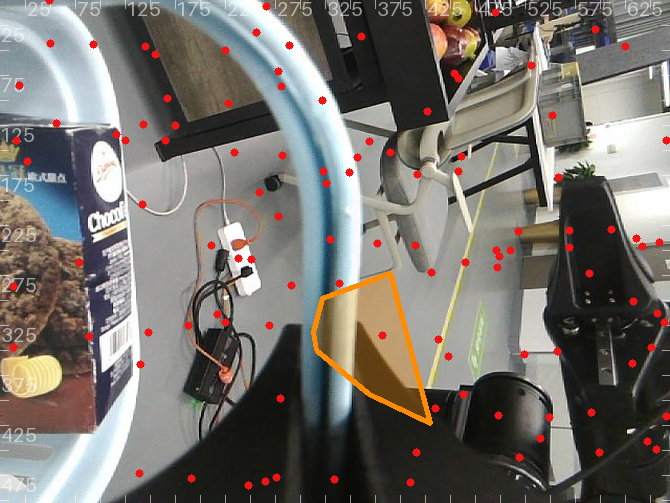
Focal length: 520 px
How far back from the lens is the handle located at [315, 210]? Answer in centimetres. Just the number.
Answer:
8.4
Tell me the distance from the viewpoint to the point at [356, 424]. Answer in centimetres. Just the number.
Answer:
7.8
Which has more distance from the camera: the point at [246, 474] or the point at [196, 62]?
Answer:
point at [196, 62]
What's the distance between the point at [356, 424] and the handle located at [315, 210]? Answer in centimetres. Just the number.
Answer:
3.4
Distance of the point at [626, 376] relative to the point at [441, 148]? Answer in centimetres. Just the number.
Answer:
140.2
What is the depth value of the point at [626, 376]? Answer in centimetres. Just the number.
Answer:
26.3
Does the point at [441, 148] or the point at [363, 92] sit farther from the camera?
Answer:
point at [441, 148]
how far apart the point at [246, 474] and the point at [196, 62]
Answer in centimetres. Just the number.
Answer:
128.1
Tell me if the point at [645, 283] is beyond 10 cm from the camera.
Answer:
Yes.
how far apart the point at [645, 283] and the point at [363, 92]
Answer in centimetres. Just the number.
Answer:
80.6
